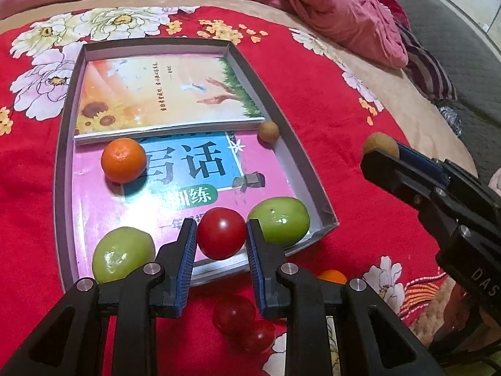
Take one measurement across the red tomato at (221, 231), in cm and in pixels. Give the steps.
Physical size ≈ 2.9 cm
Opposite edges: (221, 207), (221, 260)
Apparent size = 260 - 207 = 53 px
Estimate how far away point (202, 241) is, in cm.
11.3
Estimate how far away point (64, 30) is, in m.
0.262
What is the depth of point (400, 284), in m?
0.193
